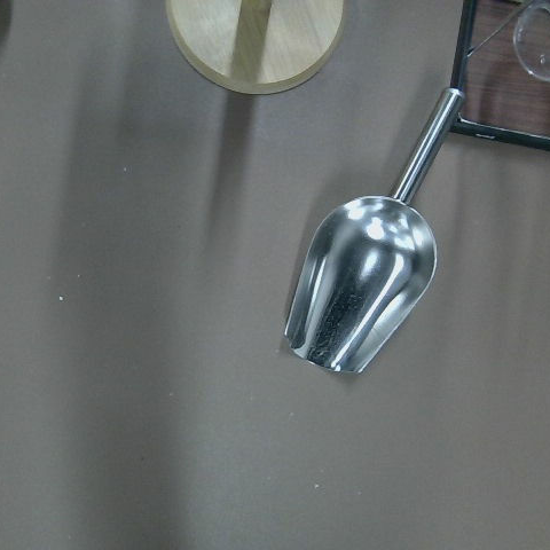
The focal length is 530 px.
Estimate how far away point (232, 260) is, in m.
0.443
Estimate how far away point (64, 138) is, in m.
0.438
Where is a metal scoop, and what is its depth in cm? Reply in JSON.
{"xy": [370, 260], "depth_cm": 41.6}
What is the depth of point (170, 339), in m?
0.439
